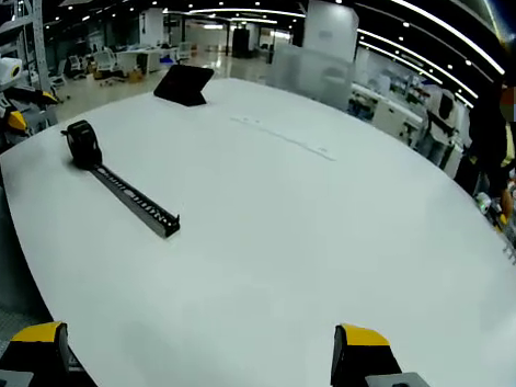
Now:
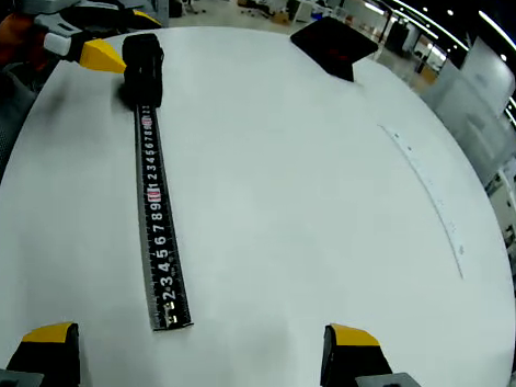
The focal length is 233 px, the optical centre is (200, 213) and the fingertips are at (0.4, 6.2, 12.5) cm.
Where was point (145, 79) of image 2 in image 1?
[88, 150]
